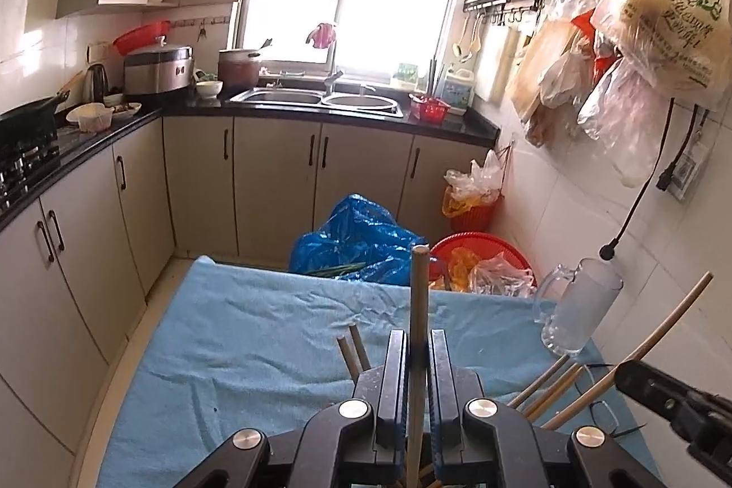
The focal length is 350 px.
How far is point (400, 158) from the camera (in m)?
1.36
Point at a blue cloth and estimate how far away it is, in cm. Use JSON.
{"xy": [244, 349], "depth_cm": 39.3}
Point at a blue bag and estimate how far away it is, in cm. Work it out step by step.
Pixel: (359, 230)
Edge pixels: (311, 232), (416, 245)
Size in pixels = sqrt((416 - 311)^2 + (245 - 232)^2) = 106 px
Real size ≈ 26.5 cm
Distance from the camera = focal length * real size / size in pixels = 350 * 26.5 / 106 = 87.5 cm
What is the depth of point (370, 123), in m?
1.26
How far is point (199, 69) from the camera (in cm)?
138.5
